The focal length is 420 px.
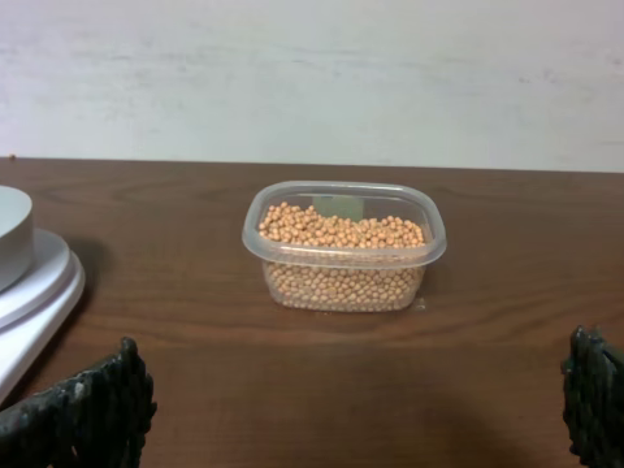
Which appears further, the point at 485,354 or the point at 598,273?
the point at 598,273

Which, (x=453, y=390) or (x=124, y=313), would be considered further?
(x=124, y=313)

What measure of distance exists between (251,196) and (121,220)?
0.482 feet

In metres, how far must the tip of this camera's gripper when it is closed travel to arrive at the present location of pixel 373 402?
0.201

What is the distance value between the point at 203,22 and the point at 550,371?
1.719ft

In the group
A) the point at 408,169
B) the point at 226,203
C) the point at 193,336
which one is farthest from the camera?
the point at 408,169

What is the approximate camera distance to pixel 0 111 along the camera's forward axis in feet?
1.929

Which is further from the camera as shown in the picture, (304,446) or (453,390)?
(453,390)

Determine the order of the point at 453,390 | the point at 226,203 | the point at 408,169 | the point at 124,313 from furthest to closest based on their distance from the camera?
the point at 408,169
the point at 226,203
the point at 124,313
the point at 453,390

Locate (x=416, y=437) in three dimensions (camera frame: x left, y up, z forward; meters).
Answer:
(-0.065, -0.126, 0.255)

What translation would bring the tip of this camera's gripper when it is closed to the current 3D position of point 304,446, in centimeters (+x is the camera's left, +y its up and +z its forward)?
(1.2, -9.3, 15.9)

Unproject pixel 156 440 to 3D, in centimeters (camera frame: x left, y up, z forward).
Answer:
(9.3, -12.4, 26.1)

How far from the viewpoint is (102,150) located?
0.614 metres

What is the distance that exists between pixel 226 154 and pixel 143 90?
0.131 m

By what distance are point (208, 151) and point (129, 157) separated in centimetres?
11.3

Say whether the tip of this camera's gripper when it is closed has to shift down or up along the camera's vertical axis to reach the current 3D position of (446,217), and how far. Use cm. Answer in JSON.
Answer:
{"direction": "up", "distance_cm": 5.4}

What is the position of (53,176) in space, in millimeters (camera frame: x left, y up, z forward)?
(340, 77, 586)

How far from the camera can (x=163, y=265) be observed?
0.412 metres

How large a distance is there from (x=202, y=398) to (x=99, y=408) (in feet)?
0.711

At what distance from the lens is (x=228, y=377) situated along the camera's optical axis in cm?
29.8

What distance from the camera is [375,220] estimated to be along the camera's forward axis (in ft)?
1.248

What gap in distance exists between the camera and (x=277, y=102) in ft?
1.878

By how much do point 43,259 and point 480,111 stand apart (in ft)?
1.755

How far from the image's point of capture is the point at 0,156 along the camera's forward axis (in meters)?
0.622

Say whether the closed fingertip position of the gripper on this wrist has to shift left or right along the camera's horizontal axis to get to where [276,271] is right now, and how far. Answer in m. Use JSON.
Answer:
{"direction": "left", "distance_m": 0.035}

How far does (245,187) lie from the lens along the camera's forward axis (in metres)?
0.554

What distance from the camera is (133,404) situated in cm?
9.4
